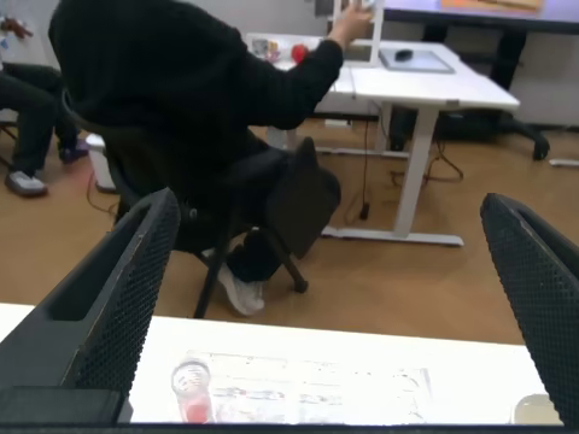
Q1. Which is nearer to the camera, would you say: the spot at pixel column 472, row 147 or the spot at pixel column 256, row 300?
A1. spot at pixel column 256, row 300

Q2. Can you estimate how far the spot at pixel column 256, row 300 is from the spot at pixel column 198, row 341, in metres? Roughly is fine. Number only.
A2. 1.0

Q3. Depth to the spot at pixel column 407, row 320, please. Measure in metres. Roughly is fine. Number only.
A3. 1.4

